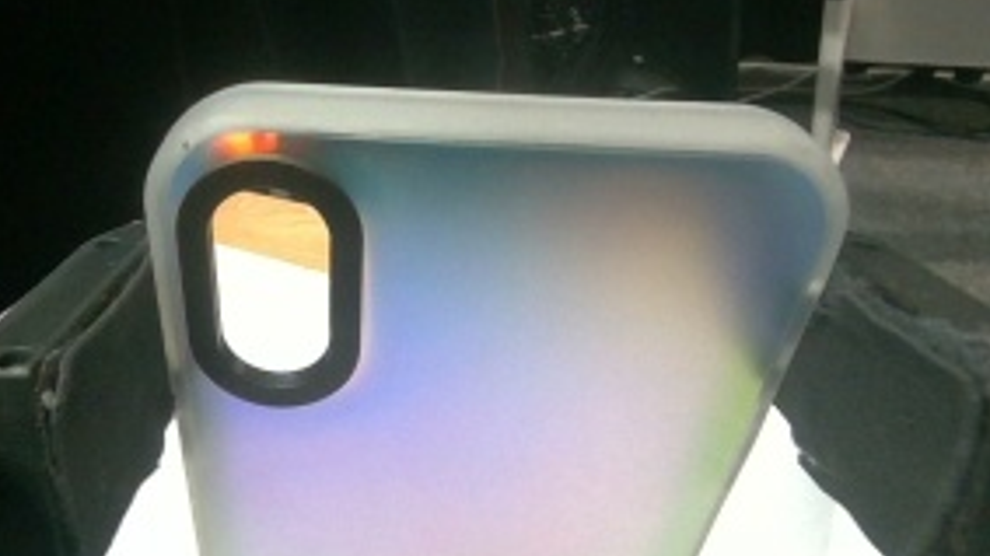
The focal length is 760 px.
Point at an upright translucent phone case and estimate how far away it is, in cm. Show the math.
Location: (495, 382)
Endpoints: (169, 363), (788, 363)
Apparent span = 788 - 169 = 619 px
Physical span ≈ 6.6 cm
Distance = focal length · physical span / apparent span = 760 · 6.6 / 619 = 8.1 cm
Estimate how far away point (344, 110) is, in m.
0.07
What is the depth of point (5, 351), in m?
0.07
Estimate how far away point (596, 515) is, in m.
0.09
